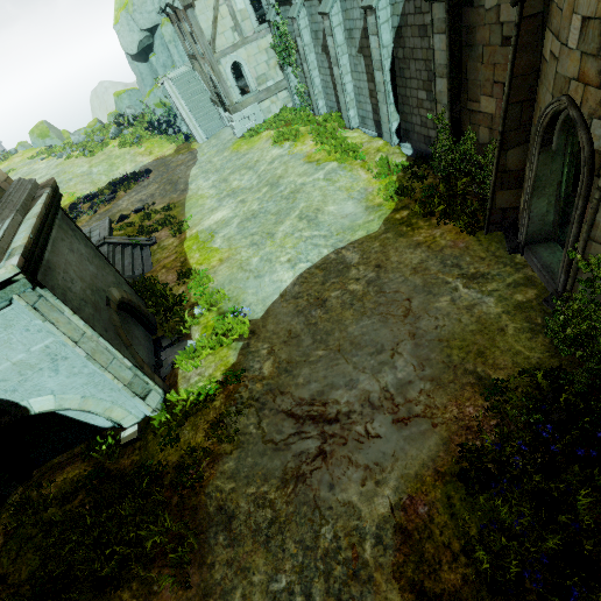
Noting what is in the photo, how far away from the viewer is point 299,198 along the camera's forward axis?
1511cm

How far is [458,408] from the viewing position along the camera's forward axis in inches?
288

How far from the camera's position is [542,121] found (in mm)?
7383

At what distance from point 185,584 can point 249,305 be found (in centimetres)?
726

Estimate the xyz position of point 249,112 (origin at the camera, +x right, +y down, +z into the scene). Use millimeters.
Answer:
(-3179, -11847, 23833)

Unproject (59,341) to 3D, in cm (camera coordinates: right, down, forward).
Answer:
(-490, 85, 765)

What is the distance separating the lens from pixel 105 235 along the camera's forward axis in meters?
17.8

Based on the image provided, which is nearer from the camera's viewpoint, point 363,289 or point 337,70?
point 363,289

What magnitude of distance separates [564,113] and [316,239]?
7.52 m

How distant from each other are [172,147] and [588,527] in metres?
32.0

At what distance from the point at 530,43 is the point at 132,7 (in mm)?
35667

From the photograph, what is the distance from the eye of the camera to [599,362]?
6.71m

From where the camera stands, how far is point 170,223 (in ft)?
61.8

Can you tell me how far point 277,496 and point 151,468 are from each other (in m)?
3.11

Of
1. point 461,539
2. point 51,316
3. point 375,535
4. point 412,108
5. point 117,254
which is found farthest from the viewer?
point 117,254

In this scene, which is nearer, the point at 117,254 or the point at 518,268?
the point at 518,268

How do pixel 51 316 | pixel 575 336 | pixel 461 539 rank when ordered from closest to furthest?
pixel 461 539 < pixel 575 336 < pixel 51 316

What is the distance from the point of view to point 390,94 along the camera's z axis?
580 inches

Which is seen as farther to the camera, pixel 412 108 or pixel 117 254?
pixel 117 254

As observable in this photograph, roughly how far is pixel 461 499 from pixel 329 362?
4087 millimetres

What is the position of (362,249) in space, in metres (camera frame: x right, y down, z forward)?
(2.01, -1.62, 12.01)

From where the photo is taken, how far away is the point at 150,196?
77.1 ft

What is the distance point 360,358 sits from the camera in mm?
9030
